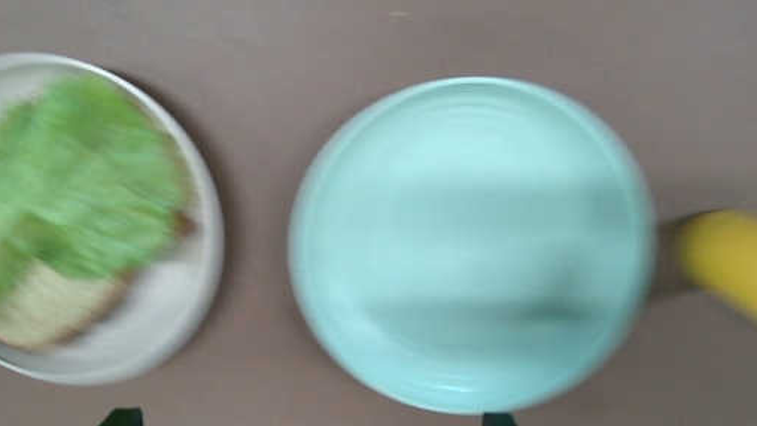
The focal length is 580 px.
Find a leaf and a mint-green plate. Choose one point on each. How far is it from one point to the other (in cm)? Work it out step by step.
Leaf: at (73, 179), depth ≈ 31.6 cm
Mint-green plate: at (474, 224), depth ≈ 34.4 cm
Gap in the image plane ≈ 22.7 cm
Depth gap = 34.4 − 31.6 = 2.8 cm
Distance = √(gap in the image plane² + depth gap²) = √(22.7² + 2.8²) = 22.9 cm
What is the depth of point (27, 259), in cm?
33.4
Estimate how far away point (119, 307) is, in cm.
36.5
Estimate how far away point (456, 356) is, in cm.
35.8
